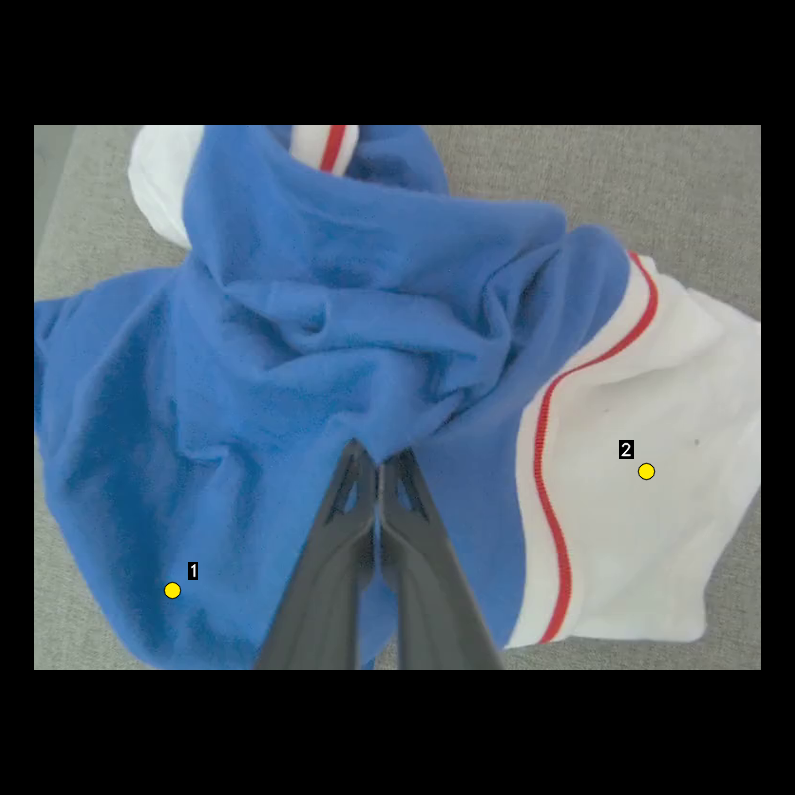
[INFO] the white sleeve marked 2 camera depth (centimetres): 18.0
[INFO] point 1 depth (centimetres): 15.2
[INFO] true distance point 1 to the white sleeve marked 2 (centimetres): 17.8
